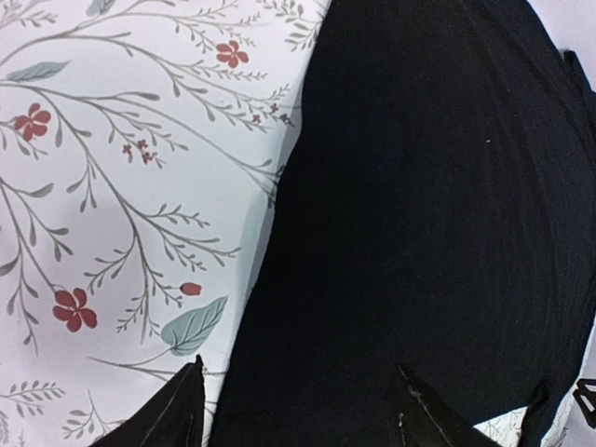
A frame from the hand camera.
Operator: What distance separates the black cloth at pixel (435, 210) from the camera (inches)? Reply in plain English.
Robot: About 7 inches from the camera.
